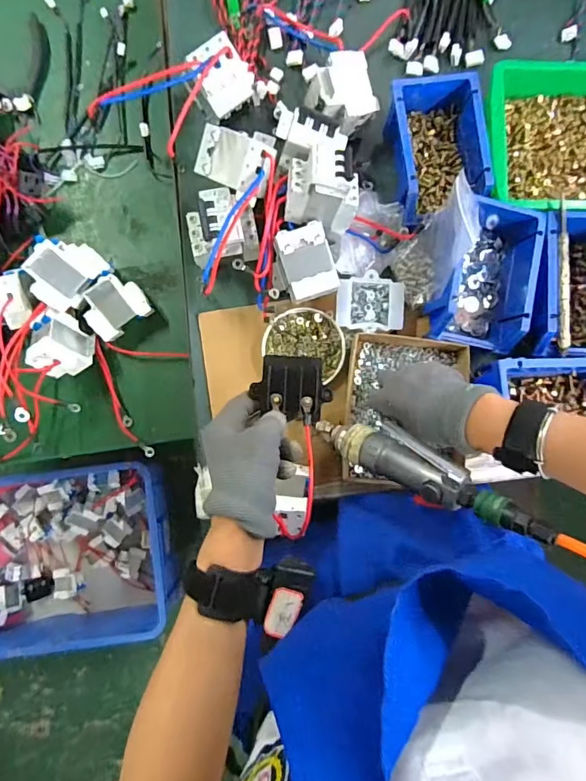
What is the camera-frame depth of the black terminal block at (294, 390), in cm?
43.6
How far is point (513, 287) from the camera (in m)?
0.49
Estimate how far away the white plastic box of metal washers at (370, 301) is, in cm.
54.7
